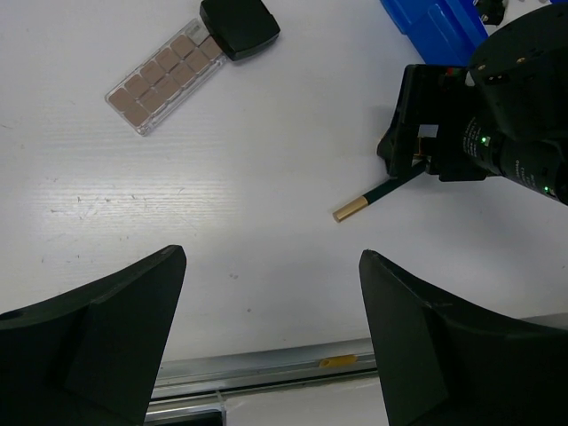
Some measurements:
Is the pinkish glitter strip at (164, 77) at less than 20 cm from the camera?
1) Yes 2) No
2) No
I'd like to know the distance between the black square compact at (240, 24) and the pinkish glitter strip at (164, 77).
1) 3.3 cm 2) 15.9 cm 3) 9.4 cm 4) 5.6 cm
3) 9.4 cm
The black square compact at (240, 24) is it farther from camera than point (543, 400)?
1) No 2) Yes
2) Yes
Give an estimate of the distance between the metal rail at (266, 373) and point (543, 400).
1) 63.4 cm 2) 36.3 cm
2) 36.3 cm
